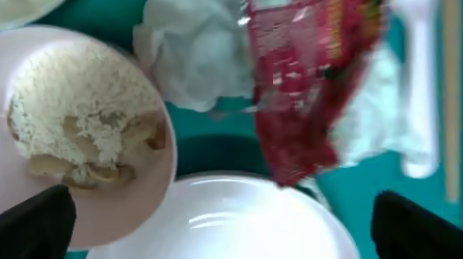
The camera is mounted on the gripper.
Tell me the along-axis distance from the gripper's tips to the crumpled napkins at <197, 37>. Answer in cm. Leave out the unit.
Answer: 10.3
Figure out whether the red wrapper at <322, 32> lies left or right of the hand.
Answer: right
Check whether the end effector's approach axis comes within 4 centimeters of the crumpled napkins at <197, 37>.
Answer: yep
If the gripper moves 6 centimeters in the direction it points, is it still short of the red wrapper at <322, 32>, or not?
Answer: yep
